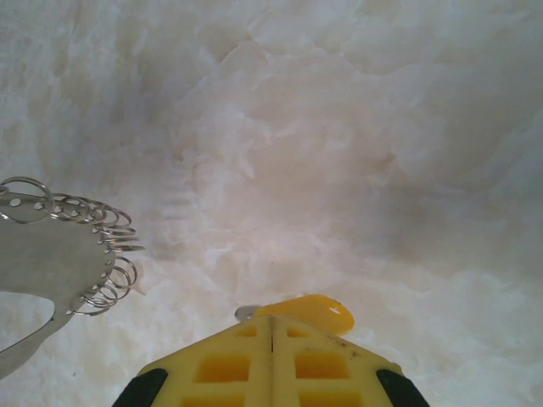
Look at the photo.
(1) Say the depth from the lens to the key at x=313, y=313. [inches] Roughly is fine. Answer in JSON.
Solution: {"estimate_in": 7}
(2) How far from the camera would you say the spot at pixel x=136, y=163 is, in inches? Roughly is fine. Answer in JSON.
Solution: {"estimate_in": 11}
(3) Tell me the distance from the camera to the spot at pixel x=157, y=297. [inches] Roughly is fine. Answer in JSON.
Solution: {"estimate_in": 10}
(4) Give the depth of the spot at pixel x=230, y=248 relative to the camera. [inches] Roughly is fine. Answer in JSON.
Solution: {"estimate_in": 9}
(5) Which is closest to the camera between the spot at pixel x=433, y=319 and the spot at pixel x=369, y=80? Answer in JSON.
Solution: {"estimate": "spot at pixel x=433, y=319"}
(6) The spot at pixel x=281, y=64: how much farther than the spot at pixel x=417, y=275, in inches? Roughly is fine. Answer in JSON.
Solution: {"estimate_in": 2}
